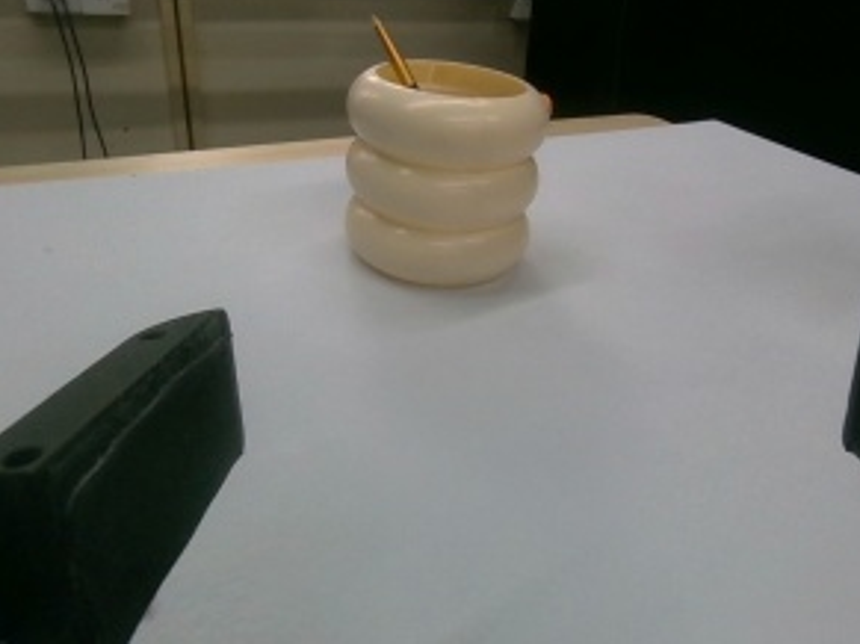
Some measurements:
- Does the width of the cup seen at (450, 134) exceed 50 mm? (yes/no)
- yes
